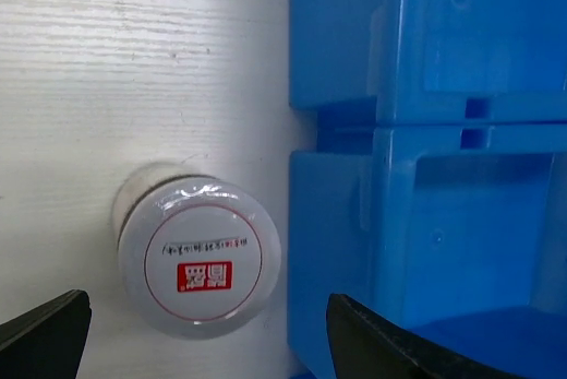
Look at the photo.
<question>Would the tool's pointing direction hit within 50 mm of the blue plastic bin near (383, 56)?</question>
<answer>No.</answer>
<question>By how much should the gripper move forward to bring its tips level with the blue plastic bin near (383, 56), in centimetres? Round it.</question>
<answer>7 cm.</answer>
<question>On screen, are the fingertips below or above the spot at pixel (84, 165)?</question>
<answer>Below.</answer>
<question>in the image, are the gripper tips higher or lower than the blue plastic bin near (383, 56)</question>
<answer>Lower.</answer>
